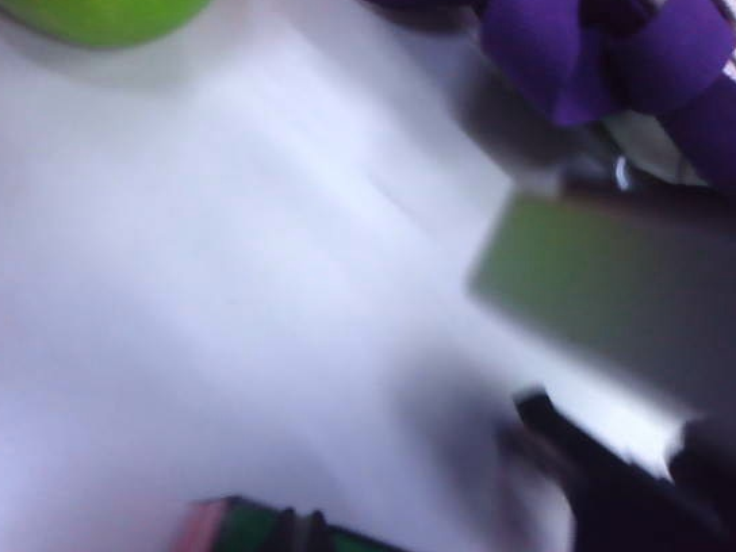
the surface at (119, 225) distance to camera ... 0.173 meters
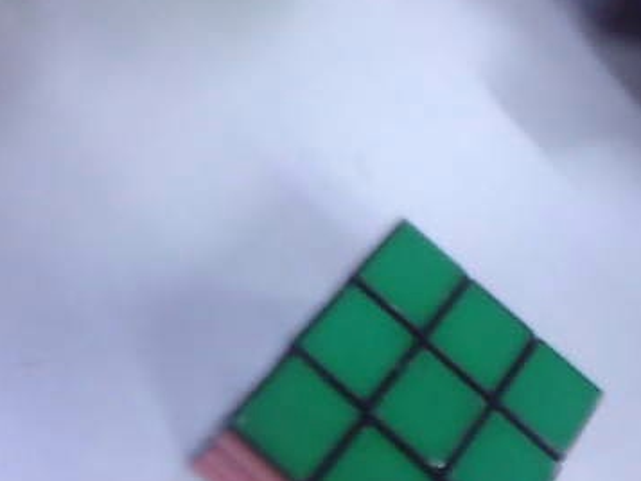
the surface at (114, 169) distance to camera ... 0.219 meters
